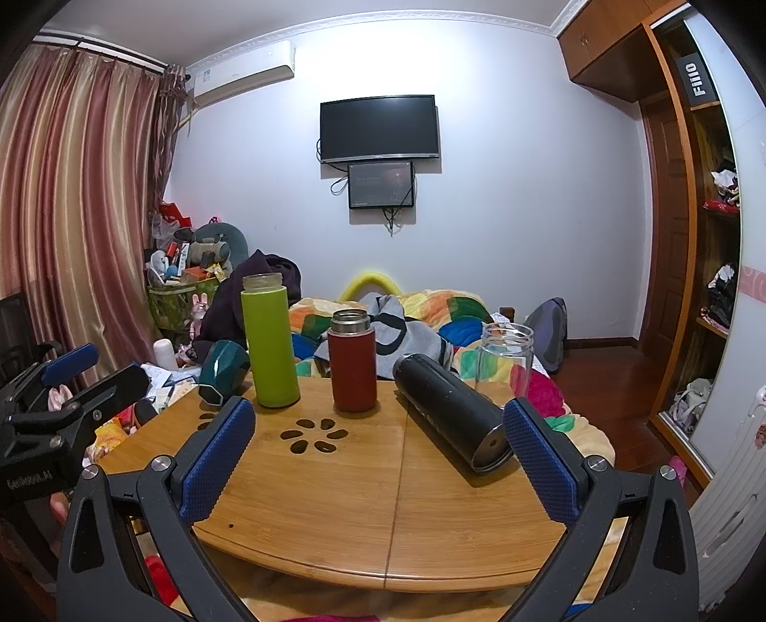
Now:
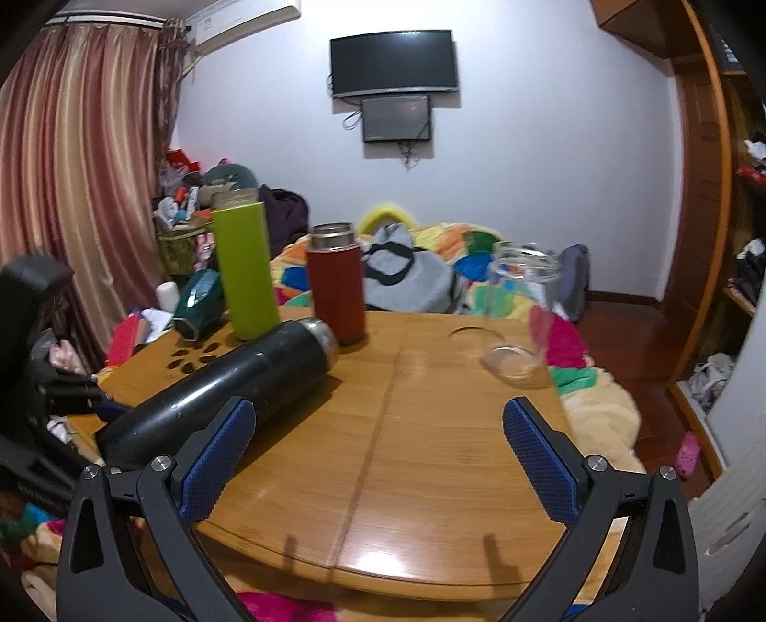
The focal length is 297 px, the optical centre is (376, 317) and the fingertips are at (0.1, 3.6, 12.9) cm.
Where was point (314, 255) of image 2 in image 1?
[335, 338]
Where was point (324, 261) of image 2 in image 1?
[344, 343]
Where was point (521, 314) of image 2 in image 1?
[504, 375]
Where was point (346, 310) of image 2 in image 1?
[362, 384]
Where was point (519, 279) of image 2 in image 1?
[501, 346]
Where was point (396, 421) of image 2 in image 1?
[415, 469]
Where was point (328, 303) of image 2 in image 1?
[346, 379]
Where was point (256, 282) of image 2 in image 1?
[281, 358]
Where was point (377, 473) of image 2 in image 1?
[407, 508]
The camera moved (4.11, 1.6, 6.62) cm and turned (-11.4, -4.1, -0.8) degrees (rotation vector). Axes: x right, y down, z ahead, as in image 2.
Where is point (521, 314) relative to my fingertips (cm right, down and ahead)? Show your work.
Same point in image 1: (504, 375)
Lens distortion: too large to triangulate
Depth by eye ≈ 23.7 cm
Right of the camera ≈ 12.7 cm
Down from the camera ≈ -0.3 cm
From the fingertips = (right, down, depth) - fingertips = (12.7, -0.3, 23.7) - (0.1, 3.6, 12.9) = (12.6, -3.9, 10.8) cm
Between the fingers? no
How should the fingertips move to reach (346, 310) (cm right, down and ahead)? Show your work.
Same point in image 1: (362, 384)
Lens distortion: small
Corrected for the turn = (362, 384) rotated by (11.4, 4.1, 0.8) degrees = (383, 324)
Disparity in x = 383 - 346 = 37 px
Pixels from centre = 383 - 376 = 7 px
Depth = (focal length * move right - pixels from centre * move ahead) / disparity = (297 * 4.11 - 7 * 6.62) / 37 = (1220.67 - 46.34) / 37 = 1174.33 / 37 = 31.7 cm
Right of the camera = (x - centre x) * depth / focal length = (346 - 376) * 31.7 / 297 = -3.2 cm
Down from the camera = (y - centre y) * depth / focal length = (310 - 317) * 31.7 / 297 = -0.7 cm
From the fingertips = (right, down, depth) - fingertips = (-3.2, -0.7, 31.7) - (0.1, 3.6, 12.9) = (-3.3, -4.3, 18.8) cm
Between the fingers? no
